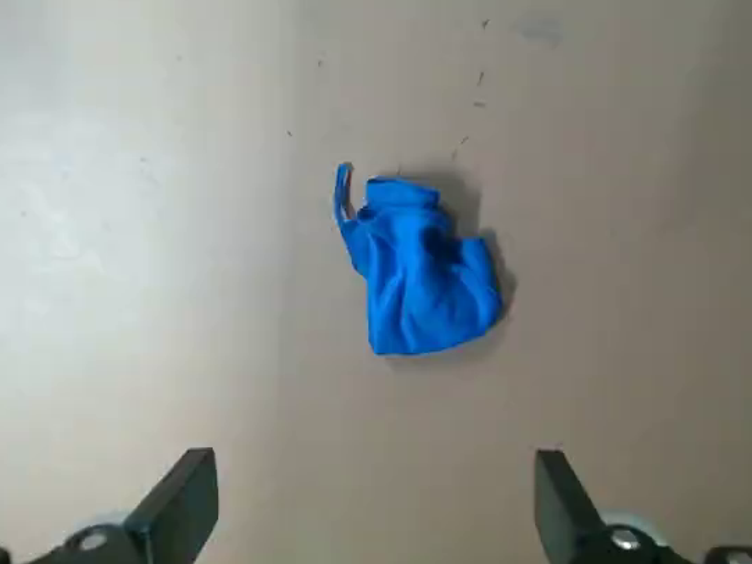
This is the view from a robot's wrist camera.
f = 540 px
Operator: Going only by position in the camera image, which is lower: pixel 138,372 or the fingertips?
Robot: the fingertips
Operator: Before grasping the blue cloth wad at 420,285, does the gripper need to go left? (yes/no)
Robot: no
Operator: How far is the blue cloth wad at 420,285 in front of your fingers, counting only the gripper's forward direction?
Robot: roughly 9.8in
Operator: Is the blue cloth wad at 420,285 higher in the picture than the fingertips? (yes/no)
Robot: yes
